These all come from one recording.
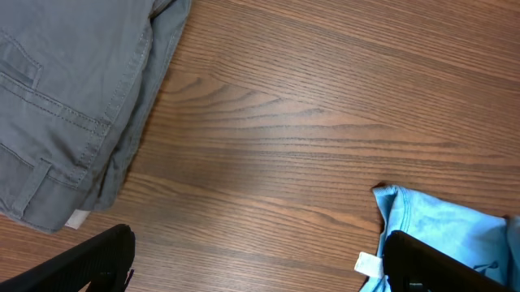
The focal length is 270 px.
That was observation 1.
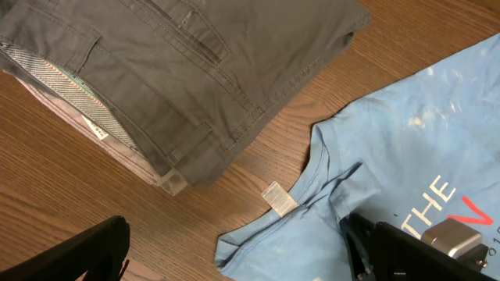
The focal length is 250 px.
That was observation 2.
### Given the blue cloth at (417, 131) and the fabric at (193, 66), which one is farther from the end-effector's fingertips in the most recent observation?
the blue cloth

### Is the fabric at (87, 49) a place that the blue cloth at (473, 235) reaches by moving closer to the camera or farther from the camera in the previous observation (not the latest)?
closer

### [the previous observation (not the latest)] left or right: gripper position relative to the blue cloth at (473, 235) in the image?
left

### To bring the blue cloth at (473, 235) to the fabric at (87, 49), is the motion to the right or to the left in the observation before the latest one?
left

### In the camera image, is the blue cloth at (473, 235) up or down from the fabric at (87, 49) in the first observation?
down

